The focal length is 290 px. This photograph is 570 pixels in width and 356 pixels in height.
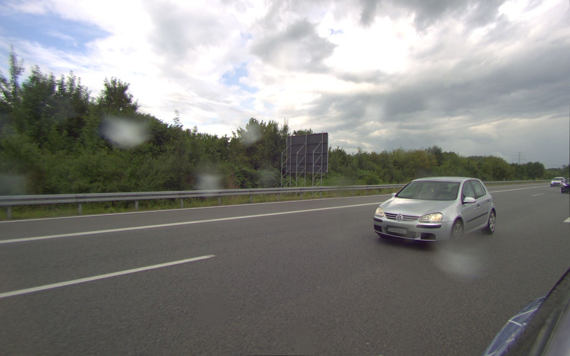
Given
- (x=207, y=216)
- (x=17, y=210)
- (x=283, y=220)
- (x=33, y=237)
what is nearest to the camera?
(x=33, y=237)

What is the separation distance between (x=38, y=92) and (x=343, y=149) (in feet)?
130

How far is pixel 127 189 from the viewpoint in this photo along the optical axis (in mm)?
14829

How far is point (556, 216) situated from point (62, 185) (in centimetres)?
2005

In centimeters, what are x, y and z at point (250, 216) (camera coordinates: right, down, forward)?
(-108, 141, 1035)

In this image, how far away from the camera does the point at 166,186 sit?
54.7 ft

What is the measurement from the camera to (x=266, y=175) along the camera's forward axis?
3287cm

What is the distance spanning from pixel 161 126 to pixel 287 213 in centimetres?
1885

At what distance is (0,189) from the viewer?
1172 centimetres

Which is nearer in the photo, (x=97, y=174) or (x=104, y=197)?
(x=104, y=197)

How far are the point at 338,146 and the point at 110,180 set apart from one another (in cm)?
3859

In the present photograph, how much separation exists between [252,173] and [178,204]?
56.4 feet

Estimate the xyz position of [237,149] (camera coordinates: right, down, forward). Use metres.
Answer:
(-5.19, -2.82, 35.22)

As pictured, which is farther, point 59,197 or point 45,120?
point 45,120

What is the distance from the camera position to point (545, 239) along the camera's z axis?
6903mm

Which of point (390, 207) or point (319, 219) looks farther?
point (319, 219)

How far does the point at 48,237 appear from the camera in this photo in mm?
6745

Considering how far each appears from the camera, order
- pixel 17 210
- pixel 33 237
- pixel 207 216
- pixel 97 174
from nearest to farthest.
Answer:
1. pixel 33 237
2. pixel 207 216
3. pixel 17 210
4. pixel 97 174

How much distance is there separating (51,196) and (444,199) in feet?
41.7

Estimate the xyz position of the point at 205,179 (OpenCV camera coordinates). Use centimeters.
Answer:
(-463, 26, 1805)

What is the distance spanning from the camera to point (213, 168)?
697 inches

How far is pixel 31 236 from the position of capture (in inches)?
270

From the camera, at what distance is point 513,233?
25.0ft
